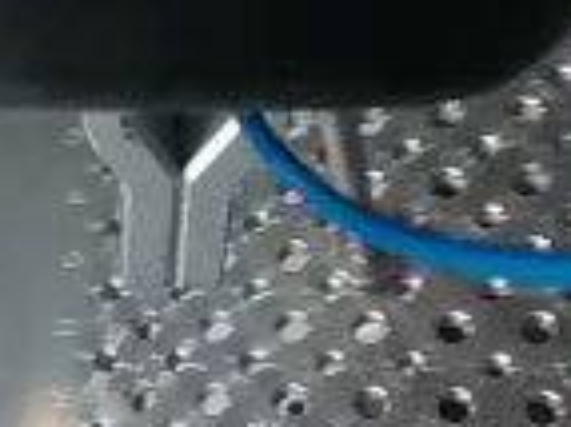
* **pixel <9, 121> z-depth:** 14.2 inches
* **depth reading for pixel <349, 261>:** 13.0 inches
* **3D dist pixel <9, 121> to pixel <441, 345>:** 5.6 inches
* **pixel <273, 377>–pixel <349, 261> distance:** 1.5 inches
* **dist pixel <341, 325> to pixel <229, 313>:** 1.2 inches
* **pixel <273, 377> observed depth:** 12.7 inches
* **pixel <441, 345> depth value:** 12.6 inches
